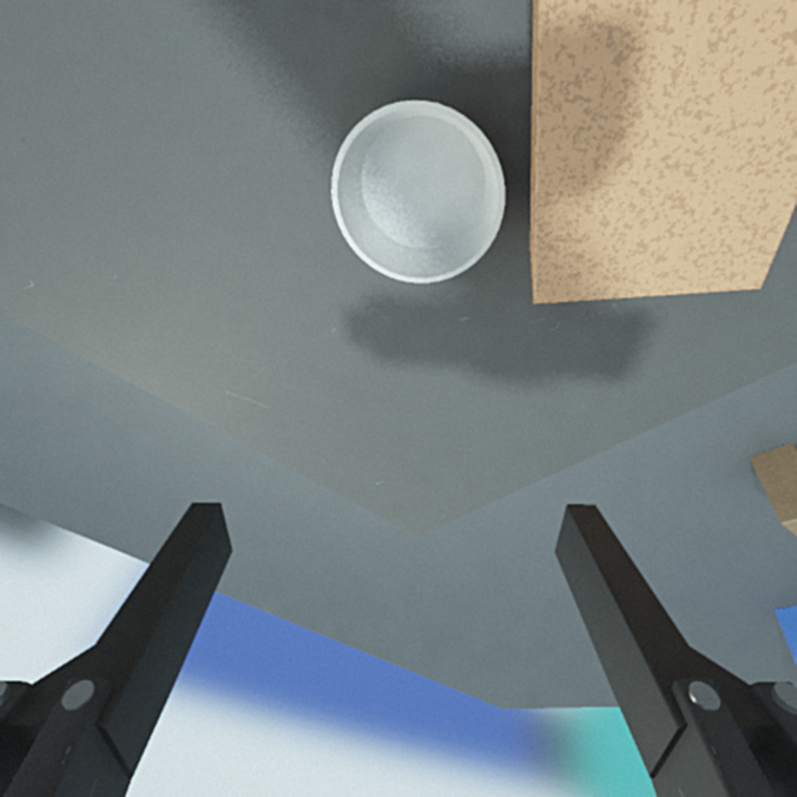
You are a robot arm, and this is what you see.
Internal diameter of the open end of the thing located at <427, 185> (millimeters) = 77
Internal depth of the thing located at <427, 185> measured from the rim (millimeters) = 20
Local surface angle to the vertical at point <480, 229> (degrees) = 21
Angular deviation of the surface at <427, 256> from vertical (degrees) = 23
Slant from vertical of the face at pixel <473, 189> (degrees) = 90
